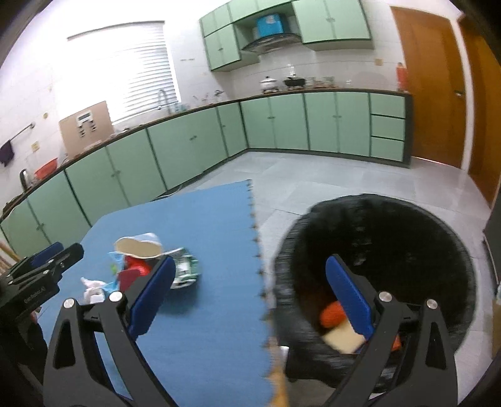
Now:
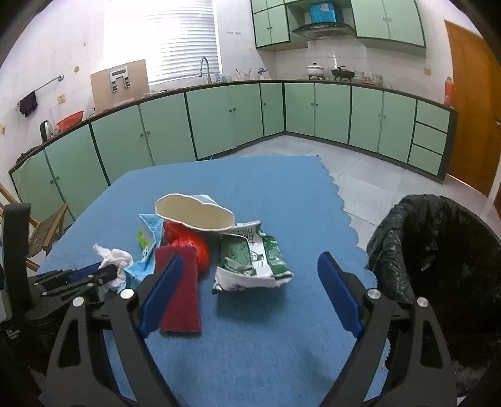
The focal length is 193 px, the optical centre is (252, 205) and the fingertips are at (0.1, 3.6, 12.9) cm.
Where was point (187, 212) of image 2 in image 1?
[134, 248]
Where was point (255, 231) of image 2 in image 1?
[181, 254]
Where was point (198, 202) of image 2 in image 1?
[138, 241]
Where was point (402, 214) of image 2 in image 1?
[303, 223]
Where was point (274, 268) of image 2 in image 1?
[184, 278]
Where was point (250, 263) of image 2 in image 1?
[177, 276]
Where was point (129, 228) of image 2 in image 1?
[103, 263]
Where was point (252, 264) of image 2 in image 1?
[178, 277]
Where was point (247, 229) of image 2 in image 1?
[175, 254]
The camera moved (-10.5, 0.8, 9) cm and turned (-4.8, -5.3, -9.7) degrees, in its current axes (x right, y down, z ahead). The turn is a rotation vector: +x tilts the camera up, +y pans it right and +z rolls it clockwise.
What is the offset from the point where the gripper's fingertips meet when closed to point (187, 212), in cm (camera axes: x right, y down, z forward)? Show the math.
In image 1: (134, 248)
Lens distortion: too large to triangulate
Estimated depth ≈ 18.6 cm
Right of the camera = (x - centre x) * depth / focal length = (187 - 252) * 18.6 / 193 = -6.3 cm
Down from the camera = (y - centre y) * depth / focal length = (212 - 205) * 18.6 / 193 = 0.7 cm
Offset = (right, down, depth) - fingertips = (-6.3, 0.7, 18.6) - (0.1, 3.6, 12.9) = (-6.4, -2.9, 5.7) cm
Between the fingers? no
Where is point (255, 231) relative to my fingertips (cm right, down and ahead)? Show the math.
In image 1: (181, 254)
Lens distortion: too large to triangulate
Estimated depth ≈ 22.8 cm
Right of the camera ≈ 0.5 cm
Down from the camera ≈ 3.2 cm
Offset = (right, down, depth) - fingertips = (0.5, 3.2, 22.8) - (0.1, 3.6, 12.9) = (0.4, -0.4, 9.9) cm
Between the fingers? no
